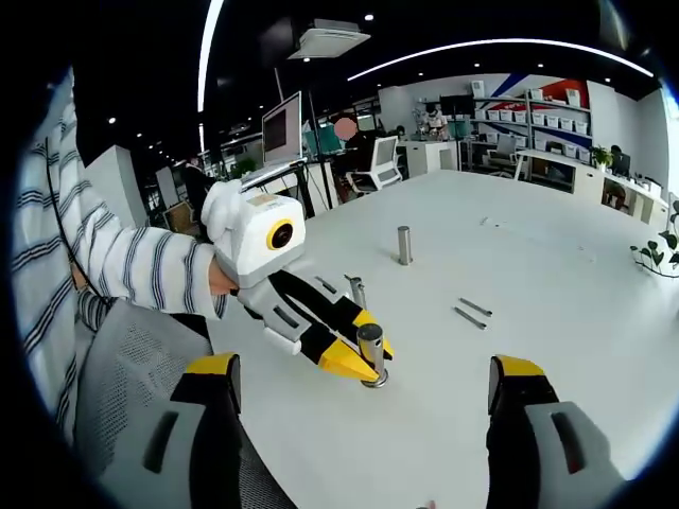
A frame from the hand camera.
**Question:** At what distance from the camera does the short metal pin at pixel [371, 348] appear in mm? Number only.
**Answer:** 153

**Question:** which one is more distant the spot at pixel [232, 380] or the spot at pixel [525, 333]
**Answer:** spot at pixel [525, 333]

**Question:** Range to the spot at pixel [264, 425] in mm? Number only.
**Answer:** 170

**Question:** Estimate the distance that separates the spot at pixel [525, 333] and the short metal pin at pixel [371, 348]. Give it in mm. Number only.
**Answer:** 203

